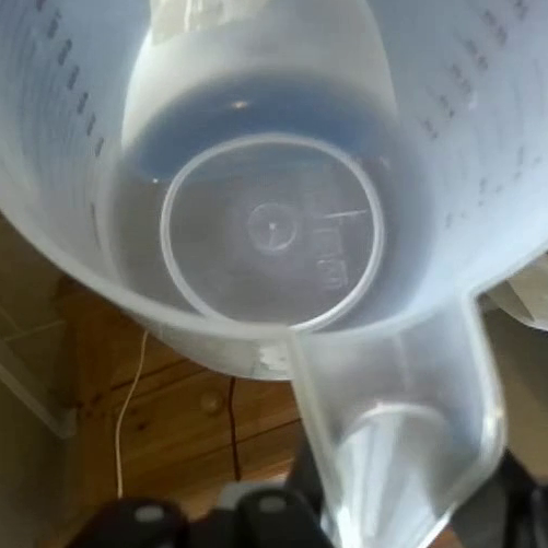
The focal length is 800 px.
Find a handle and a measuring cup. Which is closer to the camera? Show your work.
Handle: pixel (400, 404), depth ≈ 14.8 cm
Measuring cup: pixel (289, 144), depth ≈ 23.9 cm
Comparison: 14.8 < 23.9
Closer to the camera: handle
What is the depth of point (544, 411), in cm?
189.9
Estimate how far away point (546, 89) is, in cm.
17.7
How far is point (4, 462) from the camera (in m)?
1.608
